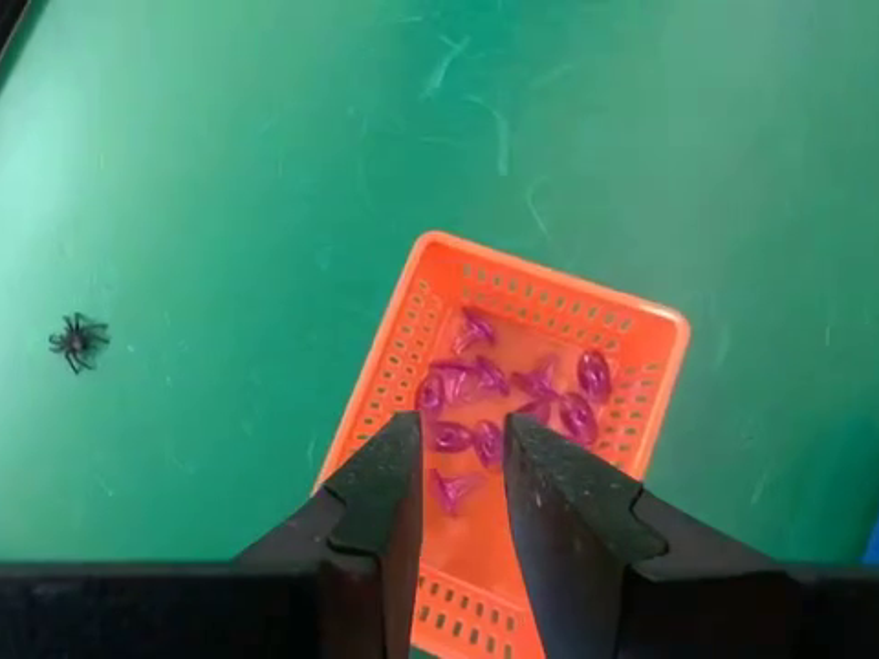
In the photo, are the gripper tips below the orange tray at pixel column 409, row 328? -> Yes.
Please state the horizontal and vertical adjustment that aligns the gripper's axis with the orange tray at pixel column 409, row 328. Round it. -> Left 0.01 m; down 0.03 m.
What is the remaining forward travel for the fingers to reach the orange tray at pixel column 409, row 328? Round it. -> 0.14 m.
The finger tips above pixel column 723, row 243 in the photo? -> No.
